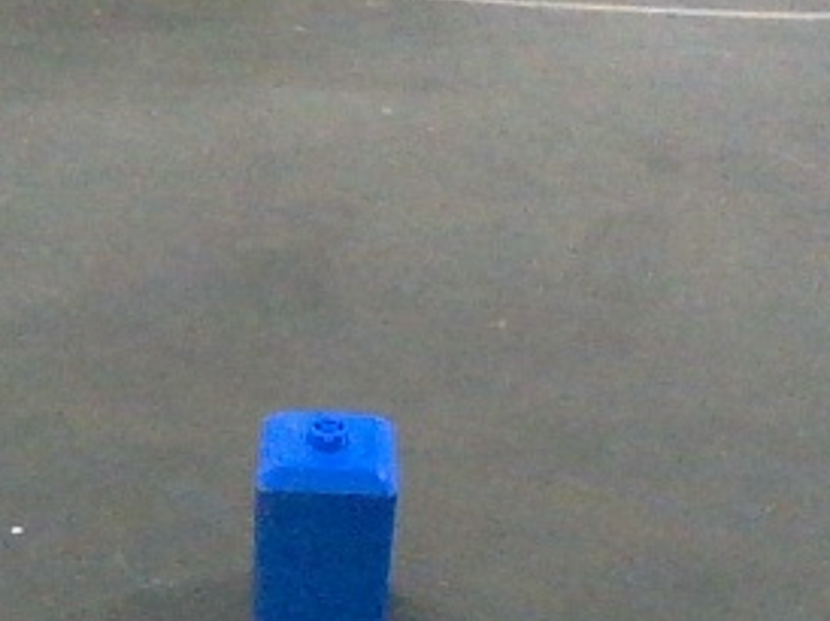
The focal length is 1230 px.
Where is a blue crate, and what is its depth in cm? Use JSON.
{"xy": [331, 464], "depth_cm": 39.0}
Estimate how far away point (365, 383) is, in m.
0.592
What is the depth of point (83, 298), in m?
0.664
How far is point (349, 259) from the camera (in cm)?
73.2
